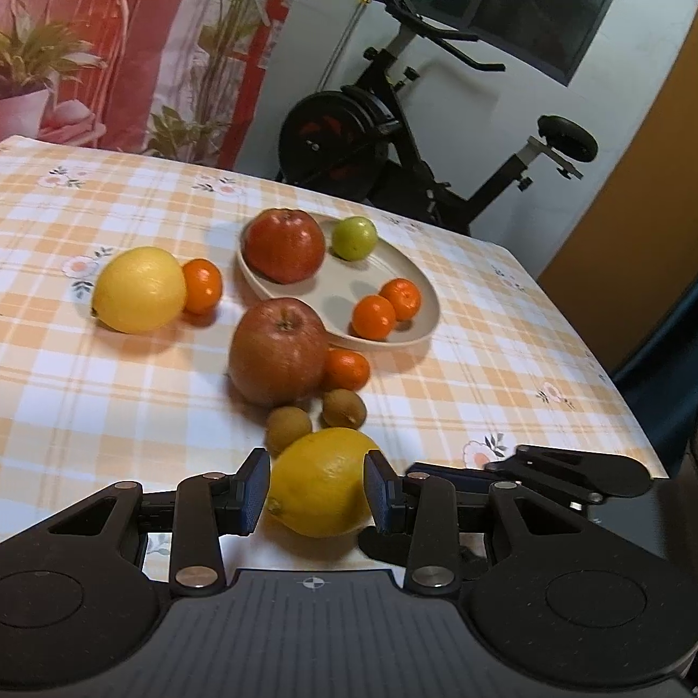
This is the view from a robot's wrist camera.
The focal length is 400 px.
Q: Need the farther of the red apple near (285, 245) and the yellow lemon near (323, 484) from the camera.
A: The red apple is further away.
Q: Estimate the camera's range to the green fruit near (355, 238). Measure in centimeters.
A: Looks like 38.6 centimeters.
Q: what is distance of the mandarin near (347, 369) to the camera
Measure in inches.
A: 10.3 inches.
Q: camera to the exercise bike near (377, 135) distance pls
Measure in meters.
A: Around 1.195 meters.
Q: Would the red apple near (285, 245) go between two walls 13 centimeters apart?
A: Yep
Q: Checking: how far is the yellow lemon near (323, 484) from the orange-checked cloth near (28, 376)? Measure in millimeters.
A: 188 millimeters or so.
